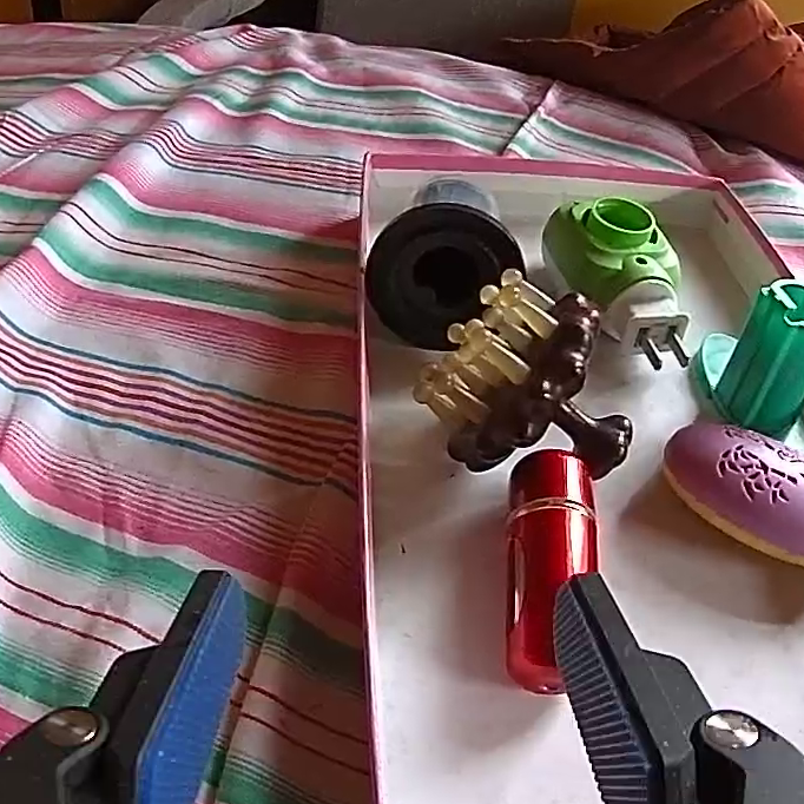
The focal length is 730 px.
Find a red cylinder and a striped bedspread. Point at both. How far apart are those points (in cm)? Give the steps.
Red cylinder: at (549, 495), depth: about 20.3 cm
Striped bedspread: at (38, 277), depth: about 29.7 cm
Gap in the image plane: about 22.2 cm
Depth gap = 29.7 - 20.3 = 9.4 cm
Total distance = sqrt(gap in the image plane^2 + depth gap^2) = sqrt(22.2^2 + 9.4^2) = 24.1 cm
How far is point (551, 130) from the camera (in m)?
0.43
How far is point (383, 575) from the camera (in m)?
0.21
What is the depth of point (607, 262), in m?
0.27
